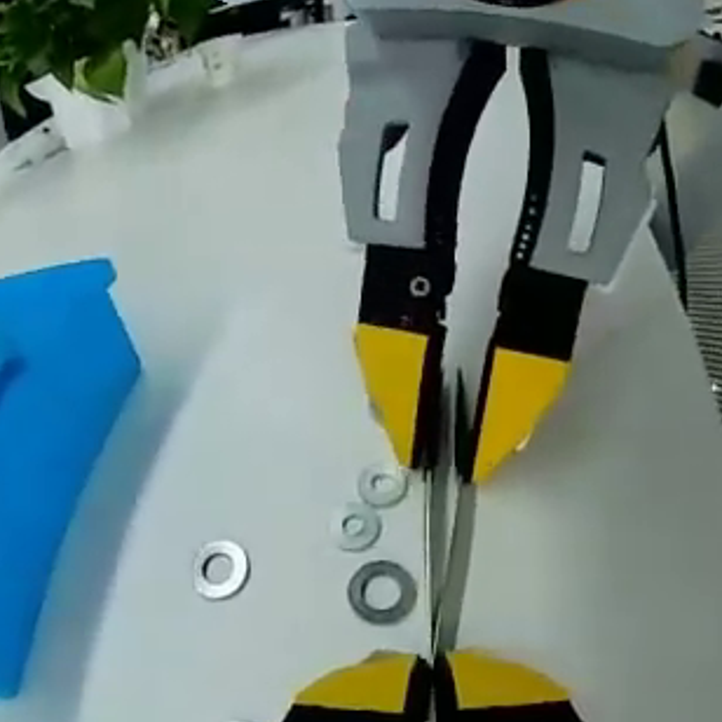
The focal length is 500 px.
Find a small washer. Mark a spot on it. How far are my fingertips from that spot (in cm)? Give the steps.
Where the fingertips would meet: at (439, 663), depth ≈ 11.6 cm
Small washer: at (373, 570), depth ≈ 13.8 cm
Ahead = object depth - fingertip depth = 13.8 - 11.6 = 2.2 cm
Right of the fingertips ≈ -1.8 cm
Down from the fingertips ≈ -1.9 cm
Total distance = √(ahead² + right² + down²) = √(2.2² + (-1.8)² + (-1.9)²) = 3.4 cm
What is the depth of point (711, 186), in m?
0.240
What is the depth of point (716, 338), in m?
0.222
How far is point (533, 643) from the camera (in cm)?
12.5
